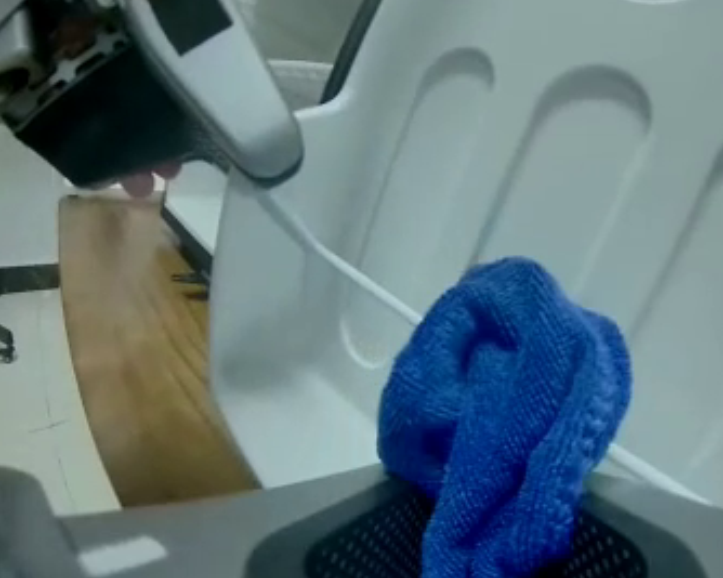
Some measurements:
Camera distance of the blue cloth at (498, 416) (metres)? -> 0.072 metres or so.
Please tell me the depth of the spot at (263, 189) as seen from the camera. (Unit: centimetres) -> Around 13.5 centimetres.
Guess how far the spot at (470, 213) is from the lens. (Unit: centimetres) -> Roughly 11.7 centimetres from the viewpoint.
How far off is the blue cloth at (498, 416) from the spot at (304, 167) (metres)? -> Around 0.123 metres, point to point.
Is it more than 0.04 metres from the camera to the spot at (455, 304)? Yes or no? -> yes
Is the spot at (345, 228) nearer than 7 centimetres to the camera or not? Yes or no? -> no
